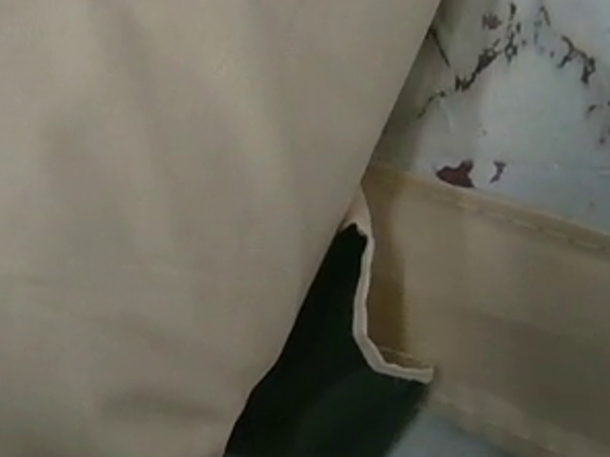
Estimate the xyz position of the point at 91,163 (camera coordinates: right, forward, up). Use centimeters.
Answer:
(-2.1, 8.6, 0.6)

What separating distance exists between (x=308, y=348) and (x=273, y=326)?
2.6cm

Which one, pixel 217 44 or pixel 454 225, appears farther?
pixel 454 225

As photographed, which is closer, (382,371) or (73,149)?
(73,149)

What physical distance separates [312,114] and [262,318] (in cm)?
2.2

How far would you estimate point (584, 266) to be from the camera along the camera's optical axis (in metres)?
0.111

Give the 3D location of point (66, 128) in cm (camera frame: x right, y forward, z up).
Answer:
(-2.3, 8.5, 1.0)

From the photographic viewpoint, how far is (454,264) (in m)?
0.120

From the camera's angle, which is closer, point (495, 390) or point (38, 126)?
point (38, 126)

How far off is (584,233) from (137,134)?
0.176 feet

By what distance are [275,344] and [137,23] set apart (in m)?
0.037

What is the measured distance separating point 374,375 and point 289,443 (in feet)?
0.053

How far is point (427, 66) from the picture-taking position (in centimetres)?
12.0

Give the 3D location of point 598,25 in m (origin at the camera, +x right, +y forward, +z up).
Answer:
(0.031, 0.108, 0.022)

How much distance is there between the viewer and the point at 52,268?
84 mm

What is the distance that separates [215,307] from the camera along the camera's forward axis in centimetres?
9.2

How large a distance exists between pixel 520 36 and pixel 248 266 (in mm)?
44

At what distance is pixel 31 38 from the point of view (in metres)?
0.086

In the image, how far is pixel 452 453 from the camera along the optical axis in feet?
0.402

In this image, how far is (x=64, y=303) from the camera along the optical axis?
84mm

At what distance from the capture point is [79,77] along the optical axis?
0.086 metres
